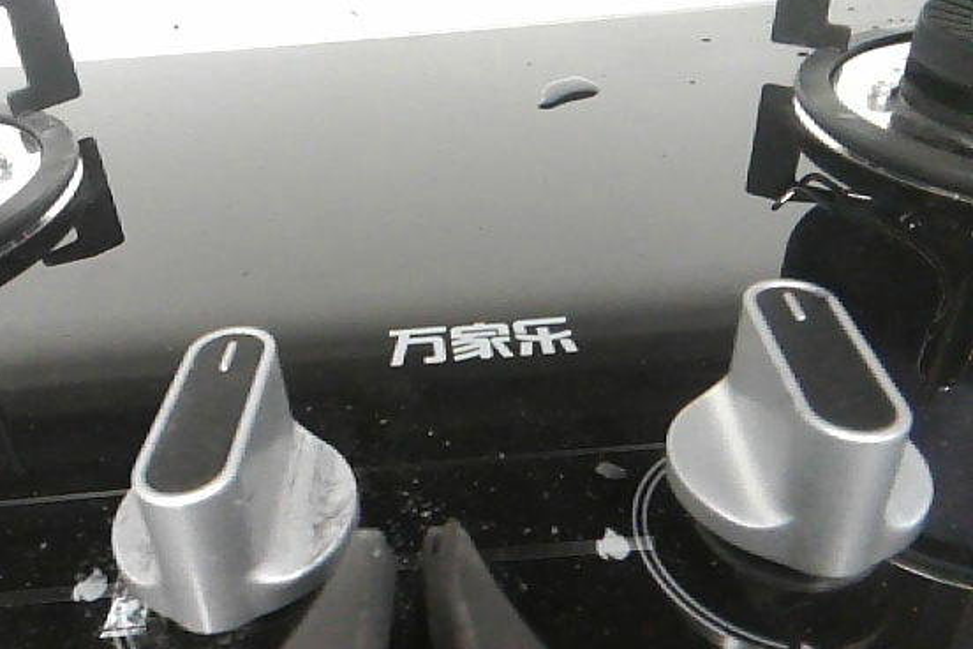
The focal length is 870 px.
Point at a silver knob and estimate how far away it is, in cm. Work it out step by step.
Position in the image: (794, 461)
Opposite edges: (752, 553), (868, 347)
Size in the image = √((868 - 752)² + (553 - 347)²) = 236 px
True size ≈ 3.7 cm
Distance from the camera = focal length × true size / size in the image = 870 × 3.7 / 236 = 13.6 cm
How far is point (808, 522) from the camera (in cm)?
13.2
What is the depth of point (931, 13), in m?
0.294
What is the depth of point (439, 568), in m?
0.101
